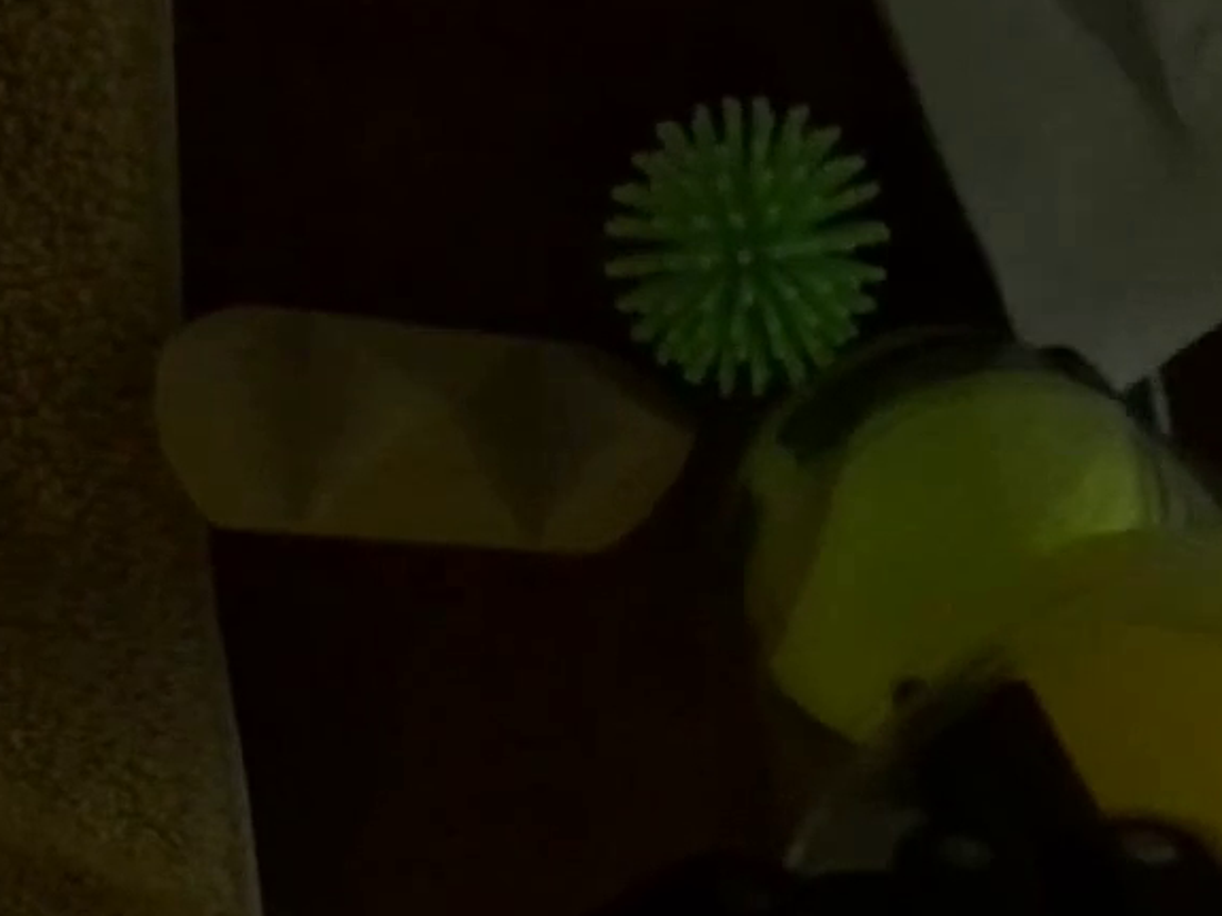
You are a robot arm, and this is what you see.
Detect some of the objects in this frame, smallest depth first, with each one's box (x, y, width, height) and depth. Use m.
- beige plastic piece: [155, 306, 536, 247]; 0.215 m
- green spiky ball: [606, 100, 282, 295]; 0.221 m

